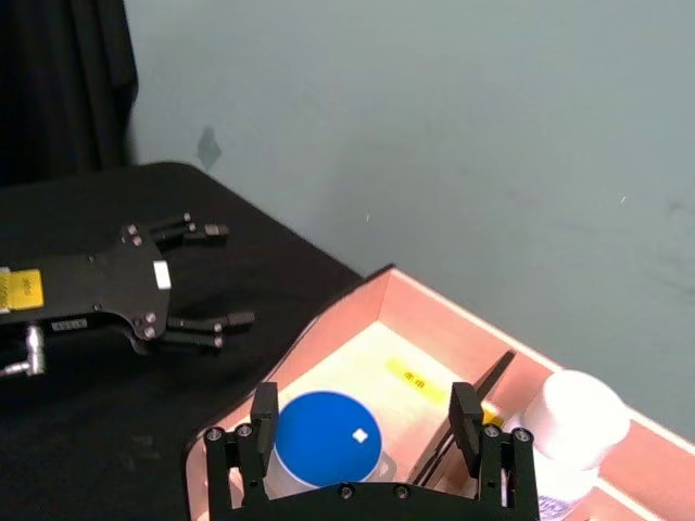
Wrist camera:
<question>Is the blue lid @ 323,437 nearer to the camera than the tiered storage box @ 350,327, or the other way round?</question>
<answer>Going with the blue lid.</answer>
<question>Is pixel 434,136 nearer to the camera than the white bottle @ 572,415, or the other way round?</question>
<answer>Going with the white bottle @ 572,415.</answer>
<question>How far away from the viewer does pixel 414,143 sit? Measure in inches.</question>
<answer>Maybe 17.9 inches.</answer>
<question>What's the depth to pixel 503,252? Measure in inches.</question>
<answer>The camera is 16.9 inches from pixel 503,252.</answer>
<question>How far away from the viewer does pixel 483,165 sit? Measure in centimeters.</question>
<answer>About 41.3 centimeters from the camera.</answer>
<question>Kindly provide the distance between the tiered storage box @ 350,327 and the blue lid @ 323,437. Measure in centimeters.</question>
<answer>Just about 13.1 centimeters.</answer>
